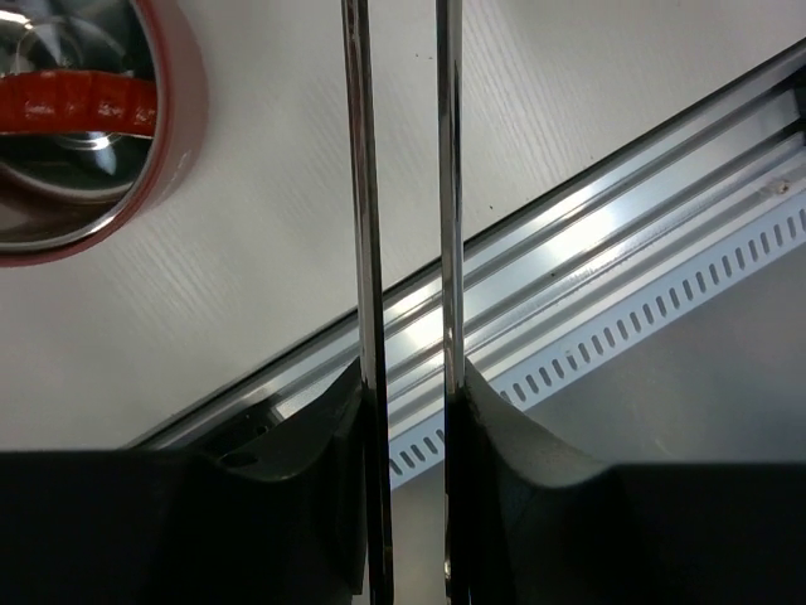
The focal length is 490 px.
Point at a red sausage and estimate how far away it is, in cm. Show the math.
Position in the image: (52, 101)
Opposite edges: (78, 131), (79, 71)
Span in pixels = √((79 − 78)² + (131 − 71)²) = 60 px
Physical span ≈ 2.7 cm
Depth = focal length × physical span ÷ span in pixels = 490 × 2.7 ÷ 60 = 22.1 cm
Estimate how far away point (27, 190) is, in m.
0.255
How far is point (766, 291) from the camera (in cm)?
37.0
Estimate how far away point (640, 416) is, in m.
0.390
